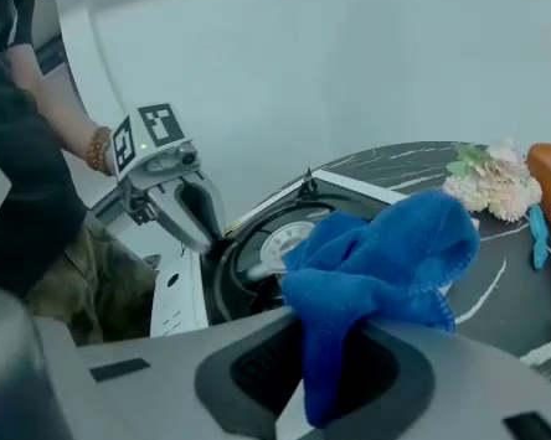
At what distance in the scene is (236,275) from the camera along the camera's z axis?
201 mm

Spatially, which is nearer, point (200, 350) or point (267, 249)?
point (200, 350)

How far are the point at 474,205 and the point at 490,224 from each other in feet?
0.13

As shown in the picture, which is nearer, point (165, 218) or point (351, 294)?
point (351, 294)

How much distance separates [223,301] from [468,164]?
366mm

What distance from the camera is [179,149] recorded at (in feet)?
0.76

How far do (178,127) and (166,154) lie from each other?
47 mm

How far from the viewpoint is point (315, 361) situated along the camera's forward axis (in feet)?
0.27

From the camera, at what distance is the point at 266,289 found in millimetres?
169

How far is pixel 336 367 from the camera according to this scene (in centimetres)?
7.9

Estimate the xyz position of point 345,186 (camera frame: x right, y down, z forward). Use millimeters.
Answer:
(95, -47, 243)

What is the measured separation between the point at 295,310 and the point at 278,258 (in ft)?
0.35

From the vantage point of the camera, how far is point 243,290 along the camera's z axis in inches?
7.04

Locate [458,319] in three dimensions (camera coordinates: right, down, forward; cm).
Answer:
(17.7, 10.5, 11.8)

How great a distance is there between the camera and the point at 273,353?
7.5 centimetres

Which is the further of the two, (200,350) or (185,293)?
(185,293)

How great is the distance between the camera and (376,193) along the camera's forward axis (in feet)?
0.65

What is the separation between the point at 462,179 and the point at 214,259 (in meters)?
0.37

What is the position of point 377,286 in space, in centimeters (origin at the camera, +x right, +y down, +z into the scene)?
(4.9, 3.4, 8.0)

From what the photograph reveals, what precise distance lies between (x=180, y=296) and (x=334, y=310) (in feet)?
0.68

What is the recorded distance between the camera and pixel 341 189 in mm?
242
